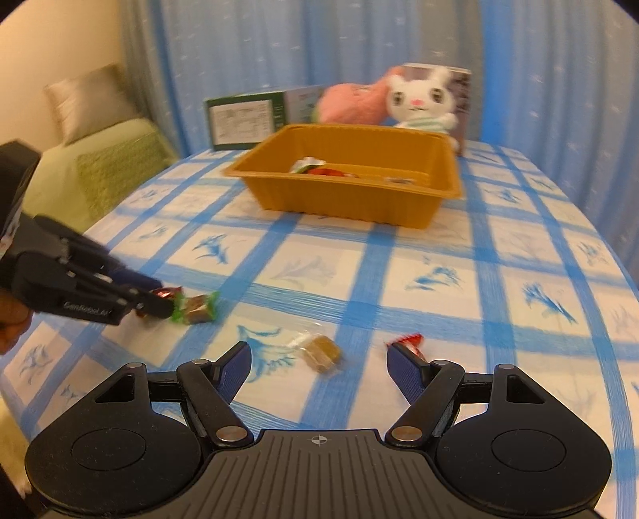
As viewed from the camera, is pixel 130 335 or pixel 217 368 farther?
pixel 130 335

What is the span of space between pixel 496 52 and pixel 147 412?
2.983 ft

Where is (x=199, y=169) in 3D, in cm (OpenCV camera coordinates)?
(-23.9, -21.5, 53.9)

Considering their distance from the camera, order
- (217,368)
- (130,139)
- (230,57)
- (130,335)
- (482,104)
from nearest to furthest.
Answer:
(217,368)
(130,335)
(482,104)
(230,57)
(130,139)

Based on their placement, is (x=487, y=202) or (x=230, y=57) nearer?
(x=487, y=202)

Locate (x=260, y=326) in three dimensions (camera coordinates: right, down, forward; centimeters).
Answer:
(-4.6, 4.0, 23.3)

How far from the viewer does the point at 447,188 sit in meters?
0.288

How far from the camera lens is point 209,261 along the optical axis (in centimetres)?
30.6

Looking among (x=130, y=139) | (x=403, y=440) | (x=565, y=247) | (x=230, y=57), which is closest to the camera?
(x=403, y=440)

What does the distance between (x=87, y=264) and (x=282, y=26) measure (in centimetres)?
93.4

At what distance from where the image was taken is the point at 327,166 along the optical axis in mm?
476

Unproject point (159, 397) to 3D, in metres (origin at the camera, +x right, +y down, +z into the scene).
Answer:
(-0.049, 0.037, 0.077)

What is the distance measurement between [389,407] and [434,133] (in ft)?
1.314

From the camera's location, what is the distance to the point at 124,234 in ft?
1.211

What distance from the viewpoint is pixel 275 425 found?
0.168 meters

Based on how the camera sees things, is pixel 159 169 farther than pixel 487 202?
Yes

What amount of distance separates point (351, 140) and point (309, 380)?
39.0 centimetres

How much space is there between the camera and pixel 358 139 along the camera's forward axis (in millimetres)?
443

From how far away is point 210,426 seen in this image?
59 mm

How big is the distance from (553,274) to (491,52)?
2.171 feet

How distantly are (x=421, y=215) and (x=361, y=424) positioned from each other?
22.9 cm

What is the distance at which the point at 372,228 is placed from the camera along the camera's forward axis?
1.093 ft

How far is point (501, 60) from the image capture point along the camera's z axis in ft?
1.678
